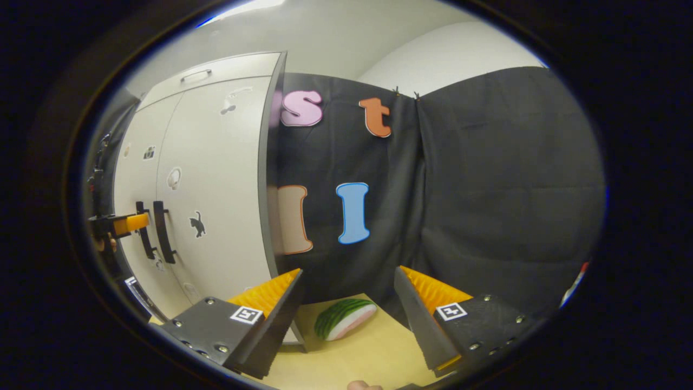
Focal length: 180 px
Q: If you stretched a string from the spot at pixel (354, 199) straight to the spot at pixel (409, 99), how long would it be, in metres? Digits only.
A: 0.87
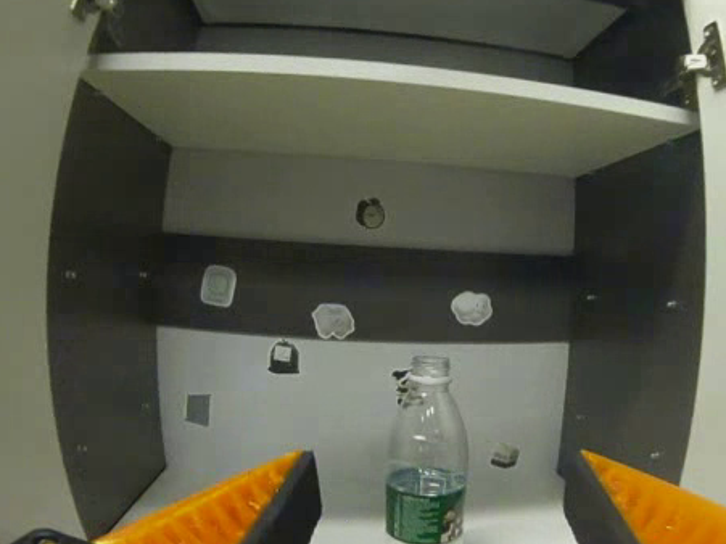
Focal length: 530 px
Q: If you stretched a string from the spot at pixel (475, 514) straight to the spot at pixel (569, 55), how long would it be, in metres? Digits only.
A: 0.59
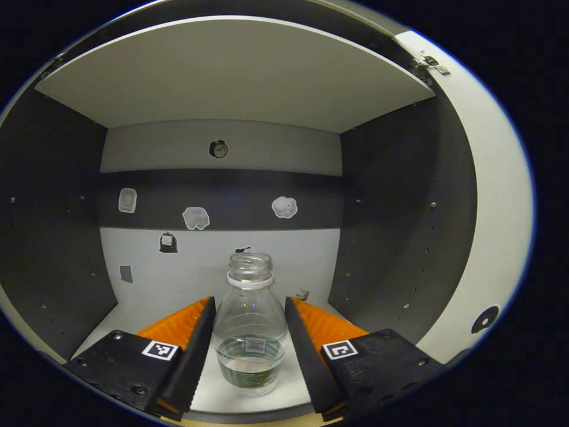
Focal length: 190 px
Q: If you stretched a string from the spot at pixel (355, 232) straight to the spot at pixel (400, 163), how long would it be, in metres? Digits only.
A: 0.16
